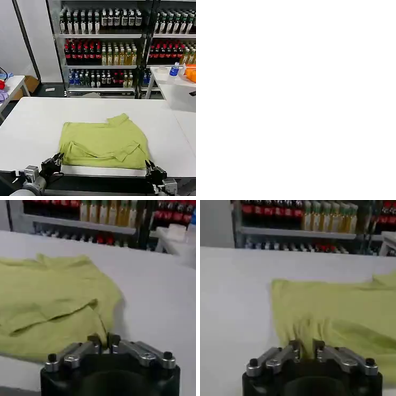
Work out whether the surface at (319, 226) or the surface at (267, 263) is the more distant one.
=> the surface at (319, 226)
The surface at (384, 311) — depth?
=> 38.4 cm
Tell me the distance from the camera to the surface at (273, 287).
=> 41.9 cm
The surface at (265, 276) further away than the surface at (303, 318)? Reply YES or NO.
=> YES
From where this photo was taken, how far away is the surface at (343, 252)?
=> 149.8 cm
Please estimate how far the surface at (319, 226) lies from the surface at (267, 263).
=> 93.3 cm
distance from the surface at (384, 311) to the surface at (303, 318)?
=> 18.7 cm
